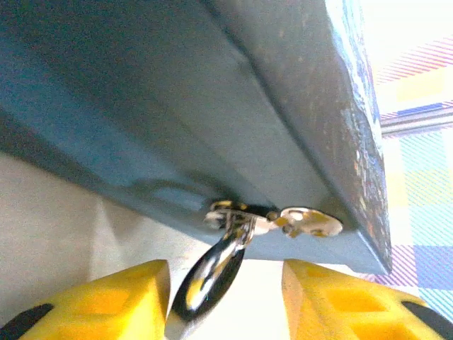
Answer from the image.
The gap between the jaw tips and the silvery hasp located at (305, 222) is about 3.9 centimetres.
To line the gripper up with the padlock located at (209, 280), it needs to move 0.4 centimetres left.
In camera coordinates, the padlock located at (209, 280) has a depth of 7.3 centimetres.
